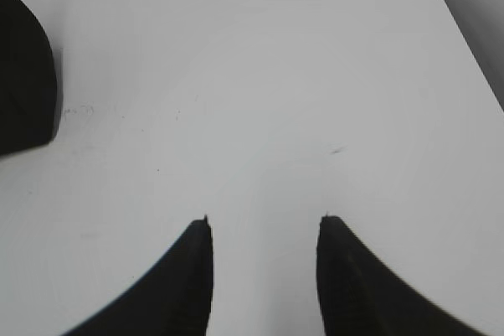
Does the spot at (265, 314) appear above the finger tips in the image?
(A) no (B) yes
(A)
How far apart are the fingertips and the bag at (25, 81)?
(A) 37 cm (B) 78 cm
(A)
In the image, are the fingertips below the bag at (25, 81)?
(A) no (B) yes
(B)
